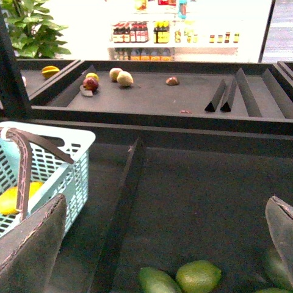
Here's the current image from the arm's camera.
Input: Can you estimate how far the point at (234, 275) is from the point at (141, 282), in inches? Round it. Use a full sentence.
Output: As the crow flies, the point at (141, 282) to the point at (234, 275) is 7 in.
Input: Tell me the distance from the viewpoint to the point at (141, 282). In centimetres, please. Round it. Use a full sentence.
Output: Along the camera's viewing axis, the point at (141, 282) is 44 cm out.
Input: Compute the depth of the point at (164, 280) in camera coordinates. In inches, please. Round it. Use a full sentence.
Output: The camera sees the point at (164, 280) at a depth of 16 in.
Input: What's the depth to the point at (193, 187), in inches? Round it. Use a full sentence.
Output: The point at (193, 187) lies at roughly 27 in from the camera.
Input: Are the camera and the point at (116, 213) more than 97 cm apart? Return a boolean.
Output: False
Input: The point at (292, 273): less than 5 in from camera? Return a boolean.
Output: True
